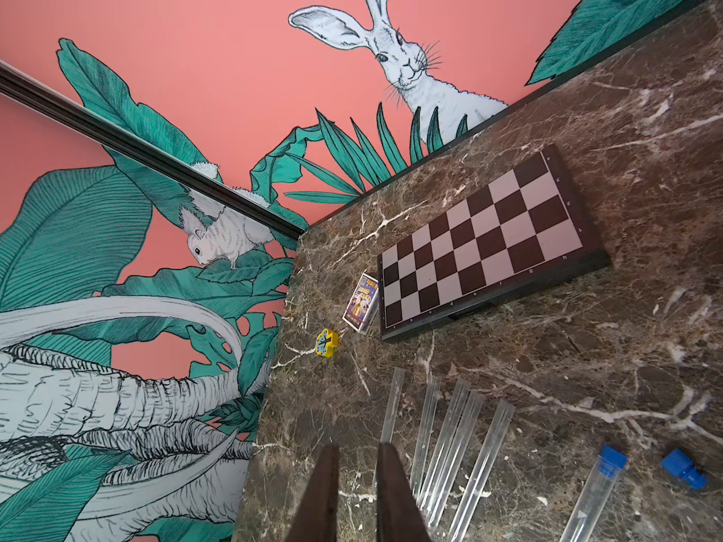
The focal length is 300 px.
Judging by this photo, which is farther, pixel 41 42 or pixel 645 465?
pixel 41 42

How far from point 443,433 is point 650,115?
0.38 m

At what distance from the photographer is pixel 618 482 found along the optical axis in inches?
9.52

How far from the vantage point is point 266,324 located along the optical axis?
2.656ft

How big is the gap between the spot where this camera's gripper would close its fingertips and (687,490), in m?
0.28

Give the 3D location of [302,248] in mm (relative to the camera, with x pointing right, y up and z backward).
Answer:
(-164, 58, -831)

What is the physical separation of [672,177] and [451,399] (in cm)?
29.5

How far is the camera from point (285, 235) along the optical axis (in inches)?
35.43

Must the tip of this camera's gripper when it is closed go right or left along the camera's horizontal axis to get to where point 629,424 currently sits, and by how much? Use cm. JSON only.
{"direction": "right", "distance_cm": 22.0}

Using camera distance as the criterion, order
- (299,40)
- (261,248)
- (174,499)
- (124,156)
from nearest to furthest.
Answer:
1. (299,40)
2. (174,499)
3. (124,156)
4. (261,248)

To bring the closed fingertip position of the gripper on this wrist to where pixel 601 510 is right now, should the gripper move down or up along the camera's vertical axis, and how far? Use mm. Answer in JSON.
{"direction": "down", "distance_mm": 125}

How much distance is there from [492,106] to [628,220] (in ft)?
0.92

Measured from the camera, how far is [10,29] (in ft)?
1.63

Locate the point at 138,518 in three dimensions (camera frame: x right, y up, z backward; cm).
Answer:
(-42.9, -44.3, -56.3)

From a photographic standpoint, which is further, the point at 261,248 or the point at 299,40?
the point at 261,248

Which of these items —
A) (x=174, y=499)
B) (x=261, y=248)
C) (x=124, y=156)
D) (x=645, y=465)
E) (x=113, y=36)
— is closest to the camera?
(x=645, y=465)

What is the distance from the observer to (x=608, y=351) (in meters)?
0.28

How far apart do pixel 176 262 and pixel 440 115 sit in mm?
631

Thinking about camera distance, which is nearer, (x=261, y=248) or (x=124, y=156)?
(x=124, y=156)

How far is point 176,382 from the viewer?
0.65m

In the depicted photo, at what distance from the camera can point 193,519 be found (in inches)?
24.37

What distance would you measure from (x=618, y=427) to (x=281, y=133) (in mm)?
633

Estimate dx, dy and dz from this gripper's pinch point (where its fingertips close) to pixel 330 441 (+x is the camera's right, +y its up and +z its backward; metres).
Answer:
(-0.051, -0.212, -0.406)

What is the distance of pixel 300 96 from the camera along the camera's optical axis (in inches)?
20.73

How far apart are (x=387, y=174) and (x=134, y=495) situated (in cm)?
77.9

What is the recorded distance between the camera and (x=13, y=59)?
0.54 meters

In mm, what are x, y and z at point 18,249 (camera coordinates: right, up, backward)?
(-612, 36, -528)
